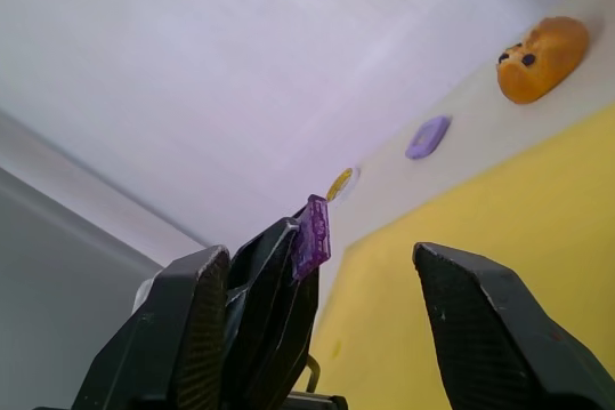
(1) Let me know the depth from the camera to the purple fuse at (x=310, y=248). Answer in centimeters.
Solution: 10.6 cm.
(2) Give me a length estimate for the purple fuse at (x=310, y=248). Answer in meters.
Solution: 0.019 m.
